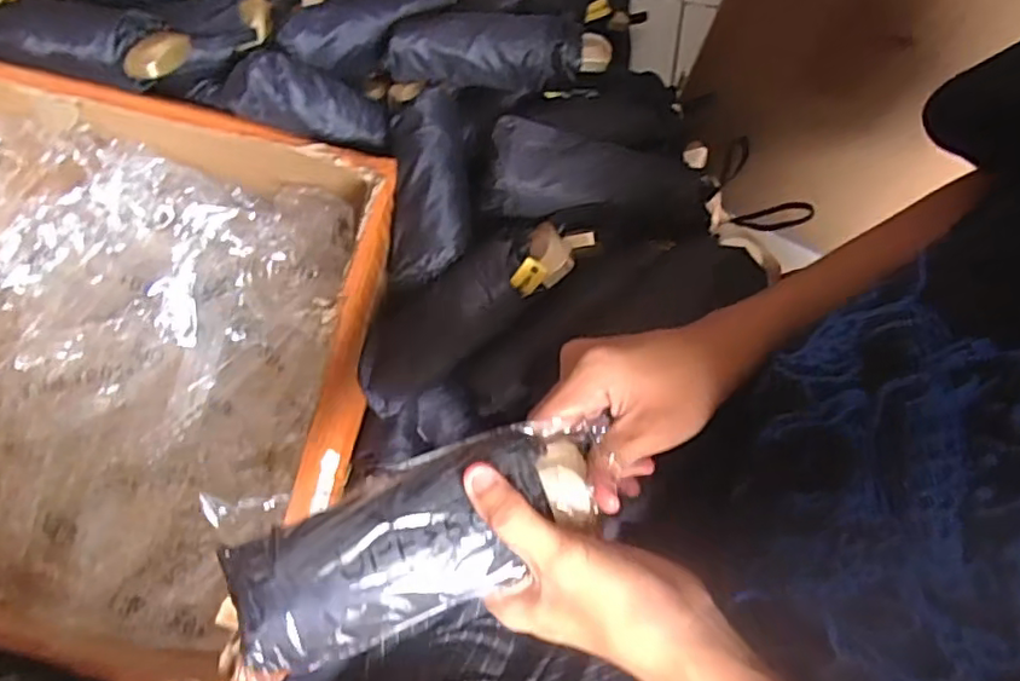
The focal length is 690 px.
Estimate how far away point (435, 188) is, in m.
0.494
